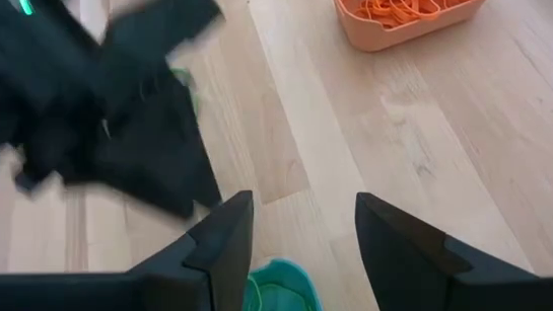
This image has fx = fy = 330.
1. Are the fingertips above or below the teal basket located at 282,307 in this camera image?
above
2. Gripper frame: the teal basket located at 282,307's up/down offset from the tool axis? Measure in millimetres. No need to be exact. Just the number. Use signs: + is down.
+162
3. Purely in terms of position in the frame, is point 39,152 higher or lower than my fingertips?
higher
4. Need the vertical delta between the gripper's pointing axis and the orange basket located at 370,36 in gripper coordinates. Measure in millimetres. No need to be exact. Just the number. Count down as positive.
-45
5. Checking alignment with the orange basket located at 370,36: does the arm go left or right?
right
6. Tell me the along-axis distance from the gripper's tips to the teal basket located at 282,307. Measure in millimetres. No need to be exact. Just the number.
111
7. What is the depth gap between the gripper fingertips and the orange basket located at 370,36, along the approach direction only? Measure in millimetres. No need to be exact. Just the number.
238
